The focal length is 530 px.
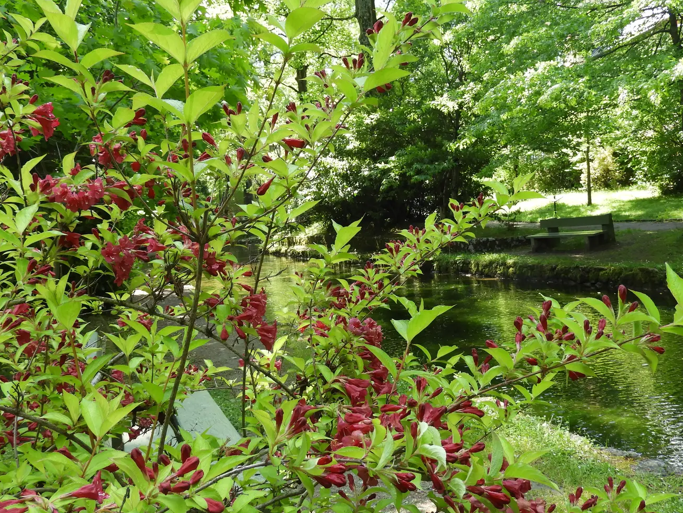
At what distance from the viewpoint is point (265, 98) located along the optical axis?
1.53 metres

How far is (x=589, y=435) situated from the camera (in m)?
4.92

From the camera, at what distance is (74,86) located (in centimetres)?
100

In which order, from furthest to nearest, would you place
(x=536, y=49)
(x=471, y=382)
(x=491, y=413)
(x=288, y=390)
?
(x=536, y=49)
(x=491, y=413)
(x=288, y=390)
(x=471, y=382)

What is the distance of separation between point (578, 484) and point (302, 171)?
3.07 m

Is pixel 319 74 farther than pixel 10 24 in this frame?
No

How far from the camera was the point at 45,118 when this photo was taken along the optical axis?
1472mm

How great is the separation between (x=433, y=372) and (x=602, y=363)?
627 centimetres

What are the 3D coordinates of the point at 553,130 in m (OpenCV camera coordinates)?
(5.67, -3.37, 14.18)

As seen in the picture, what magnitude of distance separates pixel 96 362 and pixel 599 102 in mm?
11835

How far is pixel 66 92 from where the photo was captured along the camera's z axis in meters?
3.35

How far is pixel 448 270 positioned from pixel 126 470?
45.6 feet

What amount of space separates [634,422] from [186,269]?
5074 millimetres

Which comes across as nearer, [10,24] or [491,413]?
[10,24]

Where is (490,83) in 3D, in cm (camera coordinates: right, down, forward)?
(382, -443, 1358)

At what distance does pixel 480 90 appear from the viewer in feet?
46.3

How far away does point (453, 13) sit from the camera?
118 centimetres

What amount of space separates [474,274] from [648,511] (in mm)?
12630

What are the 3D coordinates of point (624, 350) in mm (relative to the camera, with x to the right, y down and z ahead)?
(594, 196, 1112)

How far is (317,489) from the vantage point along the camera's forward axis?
1838 mm

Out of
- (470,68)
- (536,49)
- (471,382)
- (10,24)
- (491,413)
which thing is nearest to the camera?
(471,382)

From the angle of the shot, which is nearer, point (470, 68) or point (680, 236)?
point (680, 236)

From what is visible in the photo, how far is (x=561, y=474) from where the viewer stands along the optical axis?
12.0 ft
